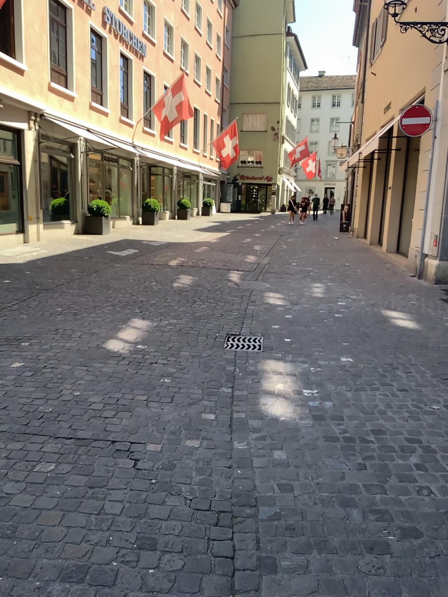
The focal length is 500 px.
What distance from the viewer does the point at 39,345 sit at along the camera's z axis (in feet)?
14.6

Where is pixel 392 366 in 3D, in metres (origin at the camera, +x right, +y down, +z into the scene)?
(1.43, 0.59, 4.25)

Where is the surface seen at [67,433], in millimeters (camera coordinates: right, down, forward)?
(-906, 789, 2867)

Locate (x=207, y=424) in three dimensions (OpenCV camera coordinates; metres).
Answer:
(-0.11, 0.79, 3.10)

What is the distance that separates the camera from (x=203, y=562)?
1.90 meters

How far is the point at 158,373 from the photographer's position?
400 centimetres

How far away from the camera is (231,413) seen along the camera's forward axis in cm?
329

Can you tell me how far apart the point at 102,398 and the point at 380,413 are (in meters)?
1.87

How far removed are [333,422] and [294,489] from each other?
85 cm

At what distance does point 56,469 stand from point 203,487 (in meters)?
0.75

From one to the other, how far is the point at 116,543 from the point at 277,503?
2.45ft

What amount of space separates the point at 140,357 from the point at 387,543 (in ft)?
9.04

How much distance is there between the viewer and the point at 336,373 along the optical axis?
4.09 meters

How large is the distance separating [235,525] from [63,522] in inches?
28.7

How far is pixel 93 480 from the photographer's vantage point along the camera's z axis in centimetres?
241

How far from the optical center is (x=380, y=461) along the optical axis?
2.66 meters

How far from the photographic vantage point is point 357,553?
198 cm

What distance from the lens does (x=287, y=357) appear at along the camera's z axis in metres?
4.53
